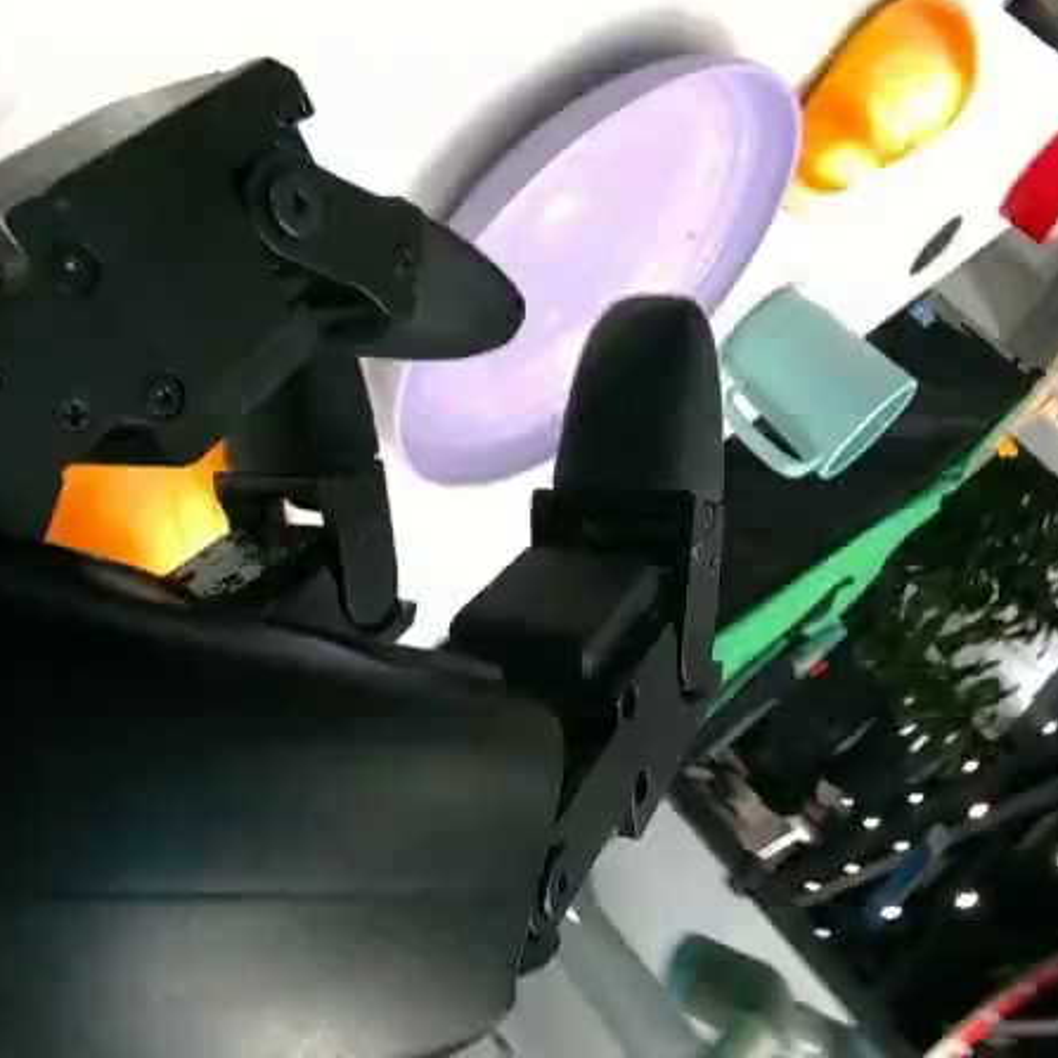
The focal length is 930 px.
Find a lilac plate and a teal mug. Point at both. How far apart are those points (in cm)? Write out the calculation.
Lilac plate: pixel (642, 192), depth ≈ 34.6 cm
Teal mug: pixel (801, 372), depth ≈ 52.6 cm
Offset in the image plane ≈ 11.0 cm
Depth offset = 52.6 - 34.6 = 18.0 cm
Straight-line distance = √(offset in the image plane² + depth offset²) = √(11.0² + 18.0²) = 21.1 cm
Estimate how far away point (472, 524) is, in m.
0.480
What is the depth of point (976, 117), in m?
0.561
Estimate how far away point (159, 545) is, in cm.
26.8
